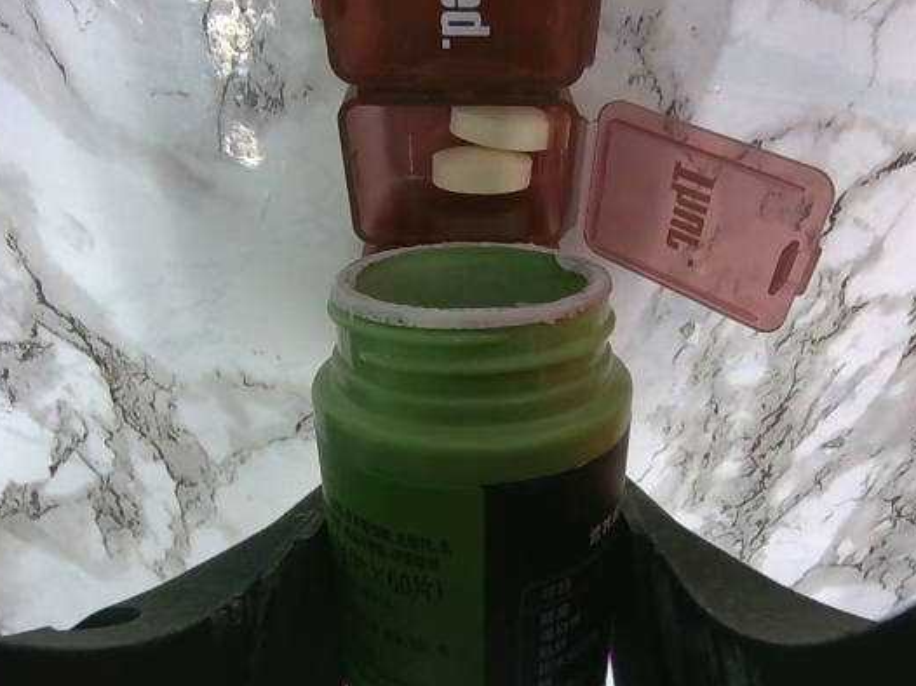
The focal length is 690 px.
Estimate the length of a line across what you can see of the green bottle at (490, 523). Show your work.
Actual span: about 4.5 cm
Endpoints: (328, 523), (624, 523)
Span in the image = 624 - 328 = 296 px
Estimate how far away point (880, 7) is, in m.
0.119
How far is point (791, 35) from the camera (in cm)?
12.2
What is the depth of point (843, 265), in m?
0.158
